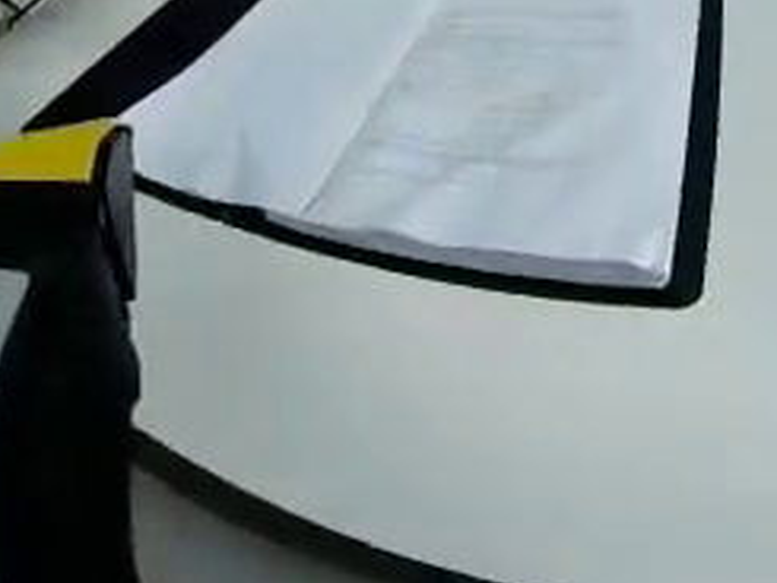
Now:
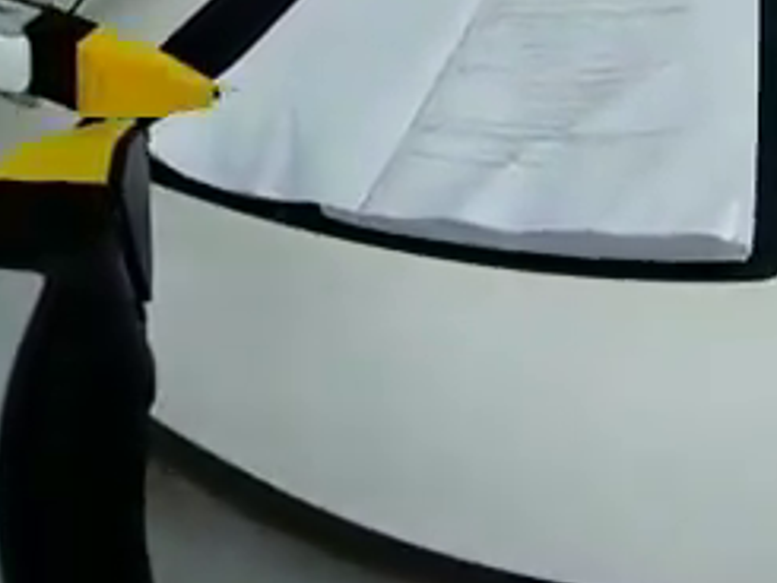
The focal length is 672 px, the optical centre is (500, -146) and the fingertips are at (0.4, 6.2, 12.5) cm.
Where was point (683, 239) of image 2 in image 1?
[605, 264]
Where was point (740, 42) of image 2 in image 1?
[674, 76]
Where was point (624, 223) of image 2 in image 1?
[551, 244]
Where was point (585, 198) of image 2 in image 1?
[515, 218]
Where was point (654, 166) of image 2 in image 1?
[583, 192]
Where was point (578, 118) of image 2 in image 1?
[514, 141]
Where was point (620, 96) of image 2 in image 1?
[555, 122]
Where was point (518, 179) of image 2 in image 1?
[453, 196]
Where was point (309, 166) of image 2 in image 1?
[255, 171]
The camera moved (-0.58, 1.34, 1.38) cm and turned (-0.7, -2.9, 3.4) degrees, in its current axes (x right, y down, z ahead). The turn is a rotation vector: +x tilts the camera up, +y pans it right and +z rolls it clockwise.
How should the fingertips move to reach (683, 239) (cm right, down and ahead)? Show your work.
In image 1: (605, 264)
Lens distortion: too large to triangulate
Depth by eye ≈ 23.6 cm
Right of the camera ≈ 7.5 cm
Down from the camera ≈ 15.8 cm
Offset = (right, down, depth) - fingertips = (7.5, 15.8, 23.6) - (0.4, 6.2, 12.5) = (7.1, 9.6, 11.1) cm
Between the fingers? no
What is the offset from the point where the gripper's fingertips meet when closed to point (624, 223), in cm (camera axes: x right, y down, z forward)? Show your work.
In image 1: (551, 244)
Lens distortion: too large to triangulate
Depth by eye ≈ 25.1 cm
Right of the camera ≈ 5.2 cm
Down from the camera ≈ 15.6 cm
Offset = (right, down, depth) - fingertips = (5.2, 15.6, 25.1) - (0.4, 6.2, 12.5) = (4.8, 9.4, 12.6) cm
Between the fingers? no
